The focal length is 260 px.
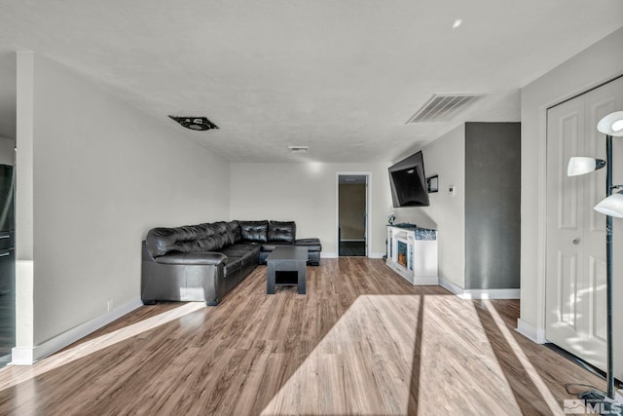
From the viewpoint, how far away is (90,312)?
2.57m

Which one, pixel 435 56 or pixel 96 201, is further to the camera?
pixel 96 201

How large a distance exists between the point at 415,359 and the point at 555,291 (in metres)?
1.43

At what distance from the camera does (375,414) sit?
60.4 inches

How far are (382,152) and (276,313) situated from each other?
3.99 meters

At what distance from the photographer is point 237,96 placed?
2850 mm

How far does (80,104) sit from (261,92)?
5.65 ft

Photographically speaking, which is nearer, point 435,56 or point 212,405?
point 212,405

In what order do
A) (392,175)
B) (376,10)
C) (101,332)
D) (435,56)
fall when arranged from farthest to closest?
(392,175) → (101,332) → (435,56) → (376,10)

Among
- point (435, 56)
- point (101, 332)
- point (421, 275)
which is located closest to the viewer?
point (435, 56)

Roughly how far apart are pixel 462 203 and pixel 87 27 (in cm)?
432

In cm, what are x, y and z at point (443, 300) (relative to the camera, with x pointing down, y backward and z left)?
(126, -356, -180)

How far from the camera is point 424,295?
3750 millimetres

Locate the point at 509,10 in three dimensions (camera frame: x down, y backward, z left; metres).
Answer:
(-1.20, -1.59, -1.21)

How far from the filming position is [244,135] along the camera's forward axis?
436 cm

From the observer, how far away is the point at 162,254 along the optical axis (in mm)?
3350

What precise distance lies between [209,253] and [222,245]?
1.61m

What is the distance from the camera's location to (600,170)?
1.95 metres

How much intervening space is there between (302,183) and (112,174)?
4445 mm

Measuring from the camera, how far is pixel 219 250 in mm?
4777

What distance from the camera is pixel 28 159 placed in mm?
2072

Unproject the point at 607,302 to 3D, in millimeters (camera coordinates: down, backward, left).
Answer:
(595, -1642, -1867)

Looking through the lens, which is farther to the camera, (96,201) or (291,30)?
(96,201)
